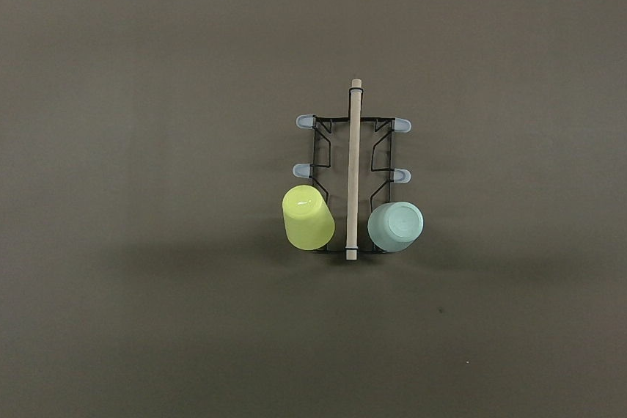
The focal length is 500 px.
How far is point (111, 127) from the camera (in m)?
0.87
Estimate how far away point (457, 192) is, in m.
0.85
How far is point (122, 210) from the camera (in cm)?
84.6
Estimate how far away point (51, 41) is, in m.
0.89
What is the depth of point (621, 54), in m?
0.88
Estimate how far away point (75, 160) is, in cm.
85.6
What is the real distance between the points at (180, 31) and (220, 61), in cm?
8.9
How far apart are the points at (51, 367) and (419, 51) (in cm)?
81.0
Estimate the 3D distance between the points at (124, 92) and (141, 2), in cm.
16.4
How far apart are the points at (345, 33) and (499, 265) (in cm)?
48.0
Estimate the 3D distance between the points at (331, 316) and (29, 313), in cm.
49.7
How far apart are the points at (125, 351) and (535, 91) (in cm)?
81.6
